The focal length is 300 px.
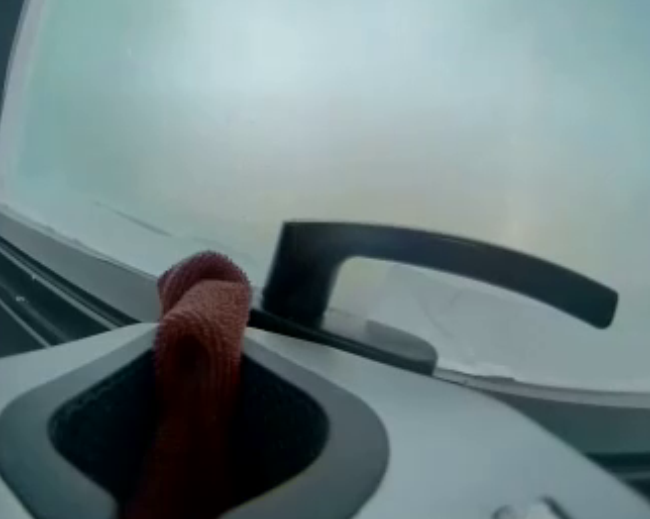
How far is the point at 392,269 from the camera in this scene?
0.152 metres

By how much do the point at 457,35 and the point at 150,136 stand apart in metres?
0.187

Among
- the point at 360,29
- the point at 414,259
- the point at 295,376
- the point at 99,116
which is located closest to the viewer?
the point at 295,376

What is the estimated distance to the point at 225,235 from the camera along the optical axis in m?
0.163

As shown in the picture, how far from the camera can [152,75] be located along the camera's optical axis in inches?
6.11

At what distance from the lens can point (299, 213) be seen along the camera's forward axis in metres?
0.156

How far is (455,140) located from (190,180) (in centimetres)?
14.1

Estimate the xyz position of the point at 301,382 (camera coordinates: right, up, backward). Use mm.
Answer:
(-5, -32, -83)

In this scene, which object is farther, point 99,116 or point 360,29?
point 99,116

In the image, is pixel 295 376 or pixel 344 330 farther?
pixel 344 330

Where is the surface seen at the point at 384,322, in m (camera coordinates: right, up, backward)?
(0.028, -0.029, -0.155)

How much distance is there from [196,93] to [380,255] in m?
0.138

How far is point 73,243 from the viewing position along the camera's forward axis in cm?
18.1

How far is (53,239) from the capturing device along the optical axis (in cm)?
18.0

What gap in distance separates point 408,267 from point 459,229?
0.094ft

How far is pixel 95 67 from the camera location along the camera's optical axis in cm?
16.1

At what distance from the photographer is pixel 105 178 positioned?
17.2cm
